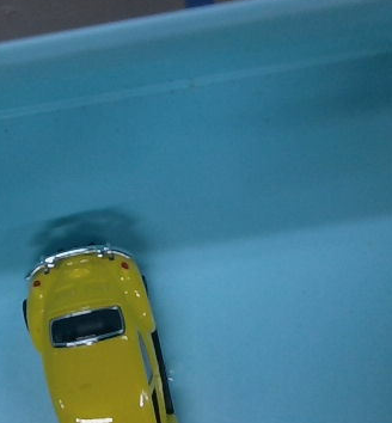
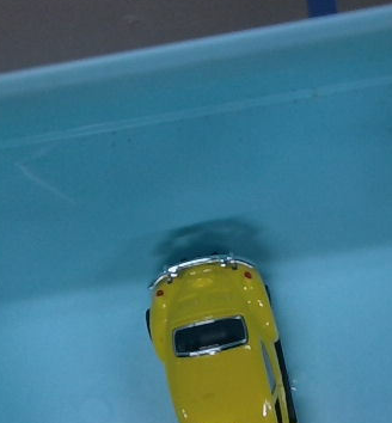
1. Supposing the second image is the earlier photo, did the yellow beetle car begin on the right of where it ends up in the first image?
yes
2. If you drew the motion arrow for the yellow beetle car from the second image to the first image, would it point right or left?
left
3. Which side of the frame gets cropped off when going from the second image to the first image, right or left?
left
